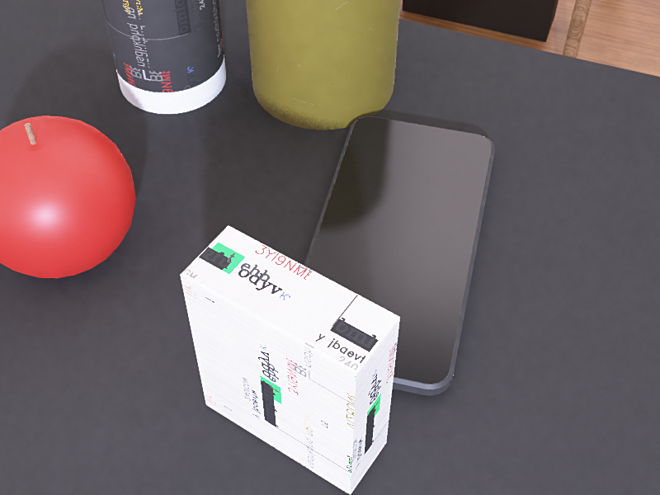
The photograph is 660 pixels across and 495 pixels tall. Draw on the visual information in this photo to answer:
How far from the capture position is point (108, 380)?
0.392 m

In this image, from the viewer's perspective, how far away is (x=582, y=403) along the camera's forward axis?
1.266 feet

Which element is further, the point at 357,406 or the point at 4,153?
the point at 4,153

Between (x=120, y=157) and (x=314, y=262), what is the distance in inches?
3.91

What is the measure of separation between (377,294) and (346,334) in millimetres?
114

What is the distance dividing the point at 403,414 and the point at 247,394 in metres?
0.071

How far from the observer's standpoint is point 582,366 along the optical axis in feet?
1.303

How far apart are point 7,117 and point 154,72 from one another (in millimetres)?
88

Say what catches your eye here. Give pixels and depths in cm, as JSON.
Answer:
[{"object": "phone", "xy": [407, 235], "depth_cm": 43.3}]

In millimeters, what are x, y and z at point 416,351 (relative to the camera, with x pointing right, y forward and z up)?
(37, 392, -44)

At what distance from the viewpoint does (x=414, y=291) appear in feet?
1.353

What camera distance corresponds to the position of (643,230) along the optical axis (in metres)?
0.447

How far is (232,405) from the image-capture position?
0.367m

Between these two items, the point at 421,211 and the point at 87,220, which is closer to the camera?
the point at 87,220

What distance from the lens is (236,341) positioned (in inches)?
12.80

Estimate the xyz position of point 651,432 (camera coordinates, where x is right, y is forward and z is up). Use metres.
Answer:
(0.132, 0.377, -0.076)

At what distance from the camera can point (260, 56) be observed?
0.474m

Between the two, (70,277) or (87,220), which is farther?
(70,277)
